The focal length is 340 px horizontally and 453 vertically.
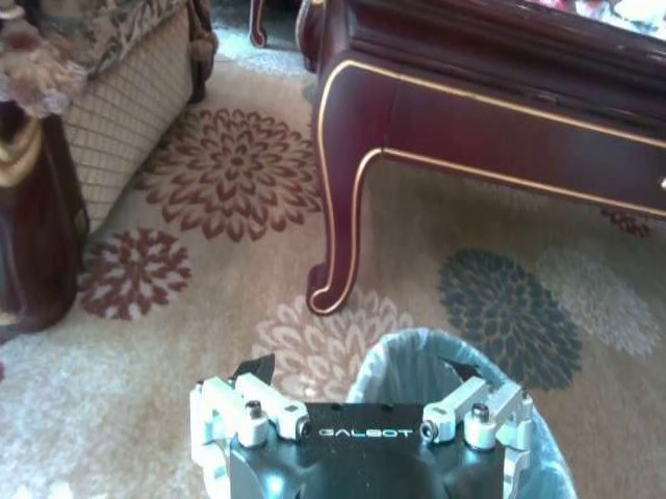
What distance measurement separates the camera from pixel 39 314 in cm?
58.1

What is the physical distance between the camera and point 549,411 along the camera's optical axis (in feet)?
2.331

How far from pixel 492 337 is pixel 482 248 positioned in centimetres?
26.7

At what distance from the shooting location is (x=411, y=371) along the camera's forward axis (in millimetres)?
440

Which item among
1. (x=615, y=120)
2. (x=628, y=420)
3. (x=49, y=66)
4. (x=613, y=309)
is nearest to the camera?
(x=49, y=66)

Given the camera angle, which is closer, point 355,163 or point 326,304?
point 355,163

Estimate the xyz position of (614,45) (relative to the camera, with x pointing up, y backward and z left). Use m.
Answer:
(0.209, -0.452, -0.376)

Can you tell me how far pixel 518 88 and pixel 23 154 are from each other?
2.344 feet

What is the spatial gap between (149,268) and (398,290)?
580 mm

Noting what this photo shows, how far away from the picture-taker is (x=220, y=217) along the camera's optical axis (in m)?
0.889

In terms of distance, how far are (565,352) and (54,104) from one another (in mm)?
1057

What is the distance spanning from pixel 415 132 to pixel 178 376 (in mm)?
524

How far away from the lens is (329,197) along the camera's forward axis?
621mm

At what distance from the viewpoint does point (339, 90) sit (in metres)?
0.525

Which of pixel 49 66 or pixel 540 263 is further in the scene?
pixel 540 263

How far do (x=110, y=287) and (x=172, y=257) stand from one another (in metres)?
0.129

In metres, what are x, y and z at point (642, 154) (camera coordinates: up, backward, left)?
(0.120, -0.553, -0.507)

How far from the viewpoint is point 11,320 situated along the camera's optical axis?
570 mm

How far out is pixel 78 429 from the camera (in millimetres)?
522

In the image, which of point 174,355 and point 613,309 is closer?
point 174,355

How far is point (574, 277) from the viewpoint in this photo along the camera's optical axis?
101.4 cm

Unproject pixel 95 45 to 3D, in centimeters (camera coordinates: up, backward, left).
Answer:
(25.2, -54.6, 39.2)

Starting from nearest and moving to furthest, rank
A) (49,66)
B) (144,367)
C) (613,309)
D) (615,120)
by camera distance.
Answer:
(49,66) < (615,120) < (144,367) < (613,309)
